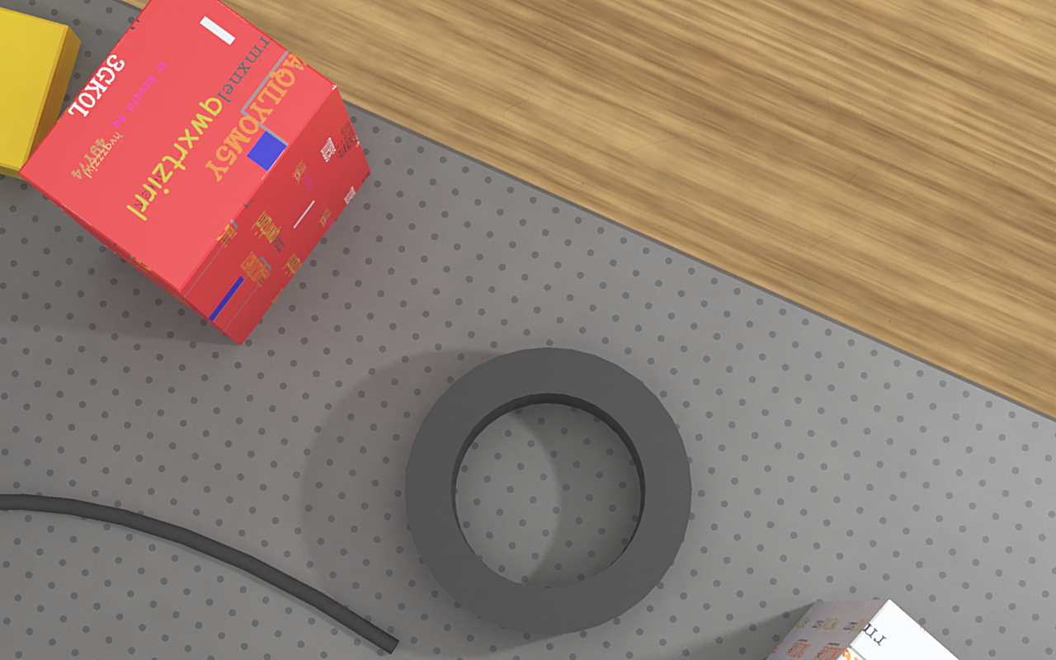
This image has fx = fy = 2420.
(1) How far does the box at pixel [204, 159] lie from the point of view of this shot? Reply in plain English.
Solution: Close to 83.6 centimetres.
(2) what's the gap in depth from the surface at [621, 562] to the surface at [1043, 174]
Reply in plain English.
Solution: 84.4 centimetres more distance.
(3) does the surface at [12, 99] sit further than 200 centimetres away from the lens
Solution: no
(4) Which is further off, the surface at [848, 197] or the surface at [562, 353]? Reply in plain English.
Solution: The surface at [848, 197], I'd say.
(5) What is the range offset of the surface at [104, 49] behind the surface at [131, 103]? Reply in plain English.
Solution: About 17.6 centimetres further away.
